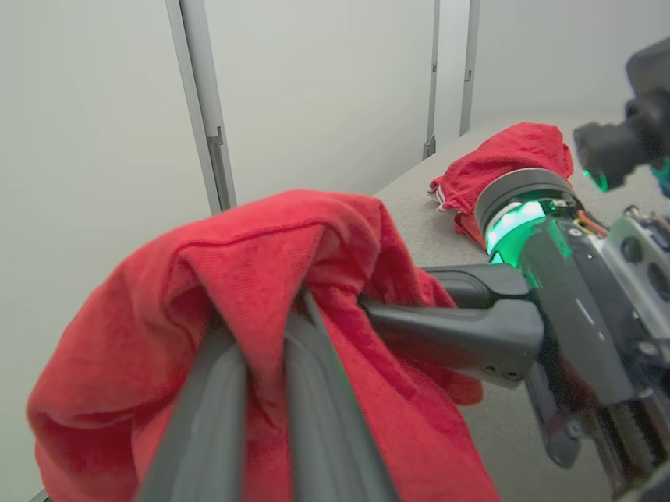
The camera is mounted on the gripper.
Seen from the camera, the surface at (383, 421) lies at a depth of 3.9 in.
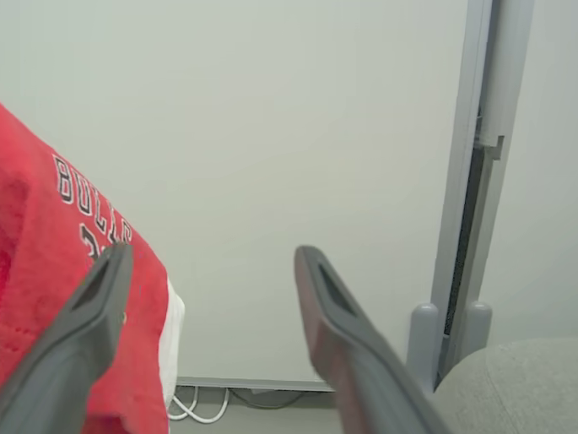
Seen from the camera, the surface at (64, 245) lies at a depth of 4.2 in.
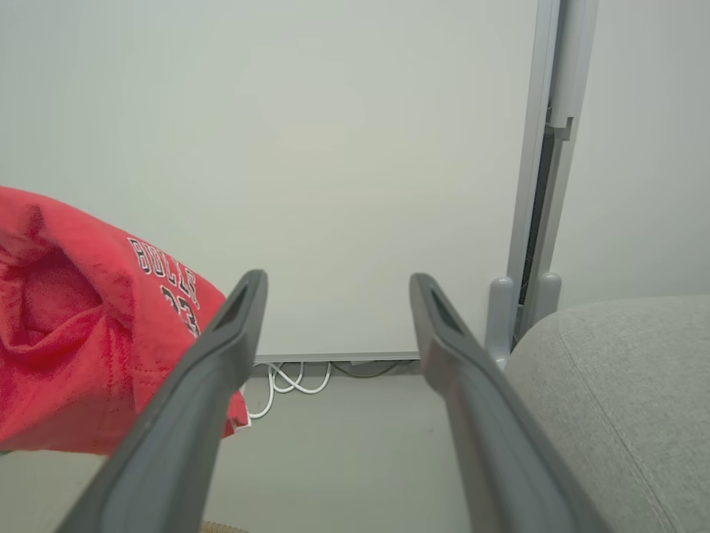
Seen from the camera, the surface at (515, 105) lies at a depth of 20.2 in.
